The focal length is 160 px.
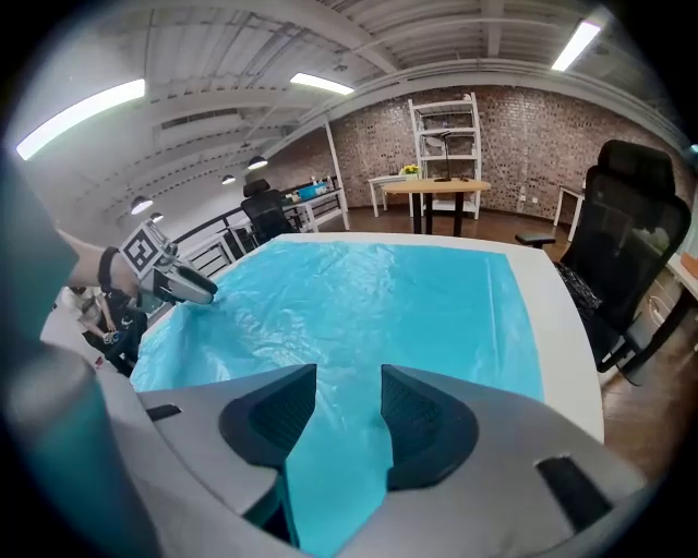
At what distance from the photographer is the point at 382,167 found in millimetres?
3192

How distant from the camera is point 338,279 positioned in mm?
287

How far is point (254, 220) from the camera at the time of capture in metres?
1.823

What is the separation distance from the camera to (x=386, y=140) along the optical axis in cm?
277.9

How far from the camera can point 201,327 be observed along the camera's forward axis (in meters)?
0.258

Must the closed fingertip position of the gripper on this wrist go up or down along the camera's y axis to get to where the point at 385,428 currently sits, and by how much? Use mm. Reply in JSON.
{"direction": "down", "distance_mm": 64}

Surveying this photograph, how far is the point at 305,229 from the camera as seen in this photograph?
136.18 inches

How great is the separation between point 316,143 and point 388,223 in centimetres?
319.2

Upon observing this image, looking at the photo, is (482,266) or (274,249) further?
(274,249)

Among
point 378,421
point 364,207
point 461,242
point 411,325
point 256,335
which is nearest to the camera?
point 378,421

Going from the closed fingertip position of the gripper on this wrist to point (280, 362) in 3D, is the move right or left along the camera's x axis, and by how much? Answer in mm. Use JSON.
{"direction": "left", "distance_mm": 77}

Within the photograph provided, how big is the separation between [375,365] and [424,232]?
2440 mm

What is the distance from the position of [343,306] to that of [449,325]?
0.454 ft

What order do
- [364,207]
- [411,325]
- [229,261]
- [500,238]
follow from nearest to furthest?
[411,325], [500,238], [229,261], [364,207]

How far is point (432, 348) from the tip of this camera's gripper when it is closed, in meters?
0.098

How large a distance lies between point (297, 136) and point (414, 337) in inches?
221.26

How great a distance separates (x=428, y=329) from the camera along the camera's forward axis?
0.167 m

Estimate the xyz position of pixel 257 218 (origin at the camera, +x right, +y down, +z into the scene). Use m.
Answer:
(-1.185, -0.794, 1.833)

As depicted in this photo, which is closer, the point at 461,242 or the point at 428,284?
the point at 428,284

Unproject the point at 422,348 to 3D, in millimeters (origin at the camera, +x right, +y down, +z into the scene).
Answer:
(72, 68, 152)

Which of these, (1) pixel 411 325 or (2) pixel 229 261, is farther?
(2) pixel 229 261

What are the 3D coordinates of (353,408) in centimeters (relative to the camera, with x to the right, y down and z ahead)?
(0.2, 11.1, 12.2)

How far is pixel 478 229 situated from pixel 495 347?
2671 mm

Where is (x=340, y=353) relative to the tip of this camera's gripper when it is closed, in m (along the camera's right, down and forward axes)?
(-0.005, 0.026, 0.064)

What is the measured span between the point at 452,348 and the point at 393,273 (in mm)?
152

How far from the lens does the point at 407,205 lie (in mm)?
3467

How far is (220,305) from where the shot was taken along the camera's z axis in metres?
0.305
